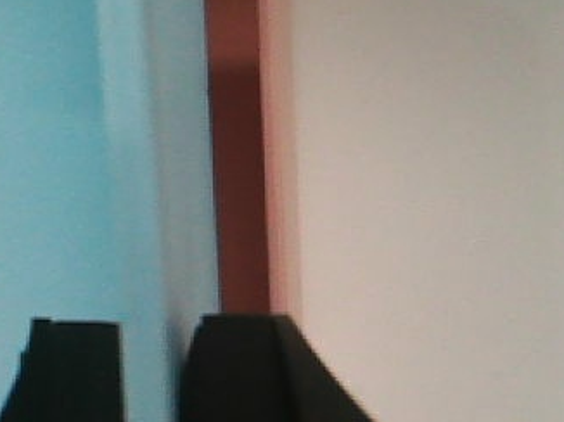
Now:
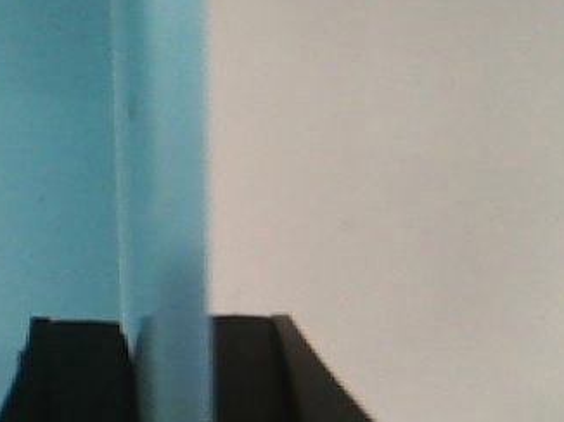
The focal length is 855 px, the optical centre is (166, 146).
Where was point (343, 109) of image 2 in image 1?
[501, 280]
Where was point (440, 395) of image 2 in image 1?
out of view
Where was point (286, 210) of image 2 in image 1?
[459, 363]
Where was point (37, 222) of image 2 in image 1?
hidden
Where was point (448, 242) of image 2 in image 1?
out of view
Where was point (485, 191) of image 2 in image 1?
out of view
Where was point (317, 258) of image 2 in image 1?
[488, 408]
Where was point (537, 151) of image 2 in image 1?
out of view
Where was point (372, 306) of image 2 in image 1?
out of view
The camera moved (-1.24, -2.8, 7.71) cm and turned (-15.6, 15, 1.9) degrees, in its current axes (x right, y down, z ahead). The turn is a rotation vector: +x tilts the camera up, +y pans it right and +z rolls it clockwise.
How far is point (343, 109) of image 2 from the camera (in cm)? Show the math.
Match in image 1: (501, 280)
Lens distortion: small
Without the rotation = (501, 280) rotated by (15.6, -15, -1.9) degrees = (260, 36)
Shift in x = 260 - 343 = -83 px
Pixels from centre = 260 - 166 = 94 px
Depth = (focal length * move right - pixels from centre * move ahead) / shift = (855 * (-1.24) - 94 * 7.71) / (-83) = (-1060.2 - 724.74) / (-83) = -1784.94 / (-83) = 21.5 cm
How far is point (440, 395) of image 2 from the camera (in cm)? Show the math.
Match in image 1: out of view, so can't triangulate
Depth ~ 23.7 cm
